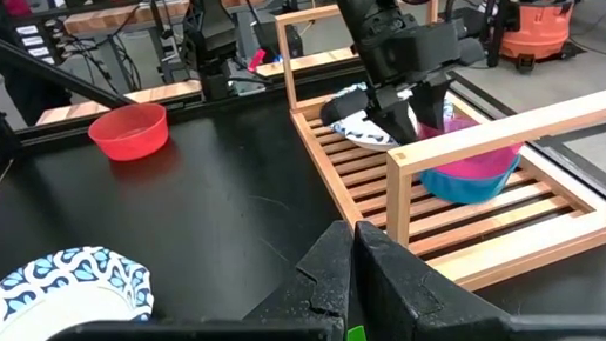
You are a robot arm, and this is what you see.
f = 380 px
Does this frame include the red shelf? no
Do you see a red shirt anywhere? no
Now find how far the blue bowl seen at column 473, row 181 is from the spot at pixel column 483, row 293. 0.106 m
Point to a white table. no white table visible
